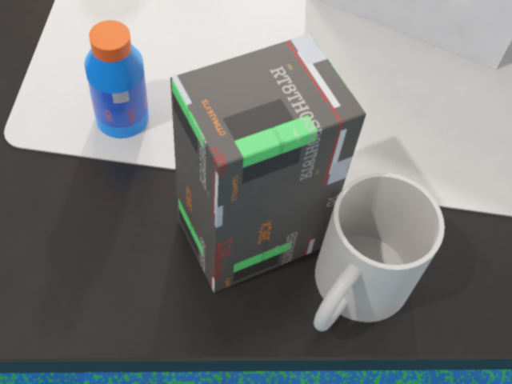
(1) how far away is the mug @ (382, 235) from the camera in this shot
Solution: around 540mm
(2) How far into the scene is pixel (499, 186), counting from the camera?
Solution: around 584mm
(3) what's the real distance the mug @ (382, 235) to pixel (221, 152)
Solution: around 205mm
